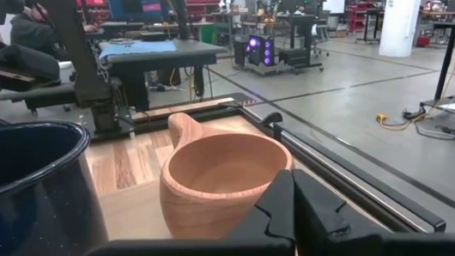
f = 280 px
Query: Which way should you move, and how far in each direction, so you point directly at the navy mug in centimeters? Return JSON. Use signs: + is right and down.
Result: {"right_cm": -12.3, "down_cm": 4.1}
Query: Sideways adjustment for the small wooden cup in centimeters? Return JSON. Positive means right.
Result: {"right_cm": -4.2}
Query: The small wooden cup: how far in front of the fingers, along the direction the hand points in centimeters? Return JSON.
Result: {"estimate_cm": 10.5}
